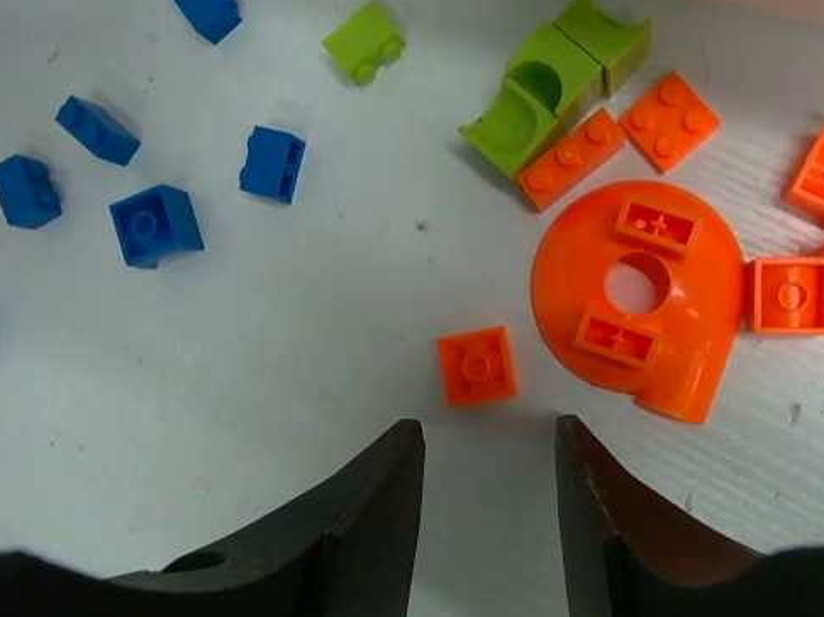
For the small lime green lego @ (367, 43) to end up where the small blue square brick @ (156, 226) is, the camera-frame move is 52 mm left, 40 mm down and 8 mm forward.
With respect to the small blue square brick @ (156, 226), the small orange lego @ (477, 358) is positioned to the right in the frame.
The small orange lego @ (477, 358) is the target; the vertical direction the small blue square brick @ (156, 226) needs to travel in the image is down.
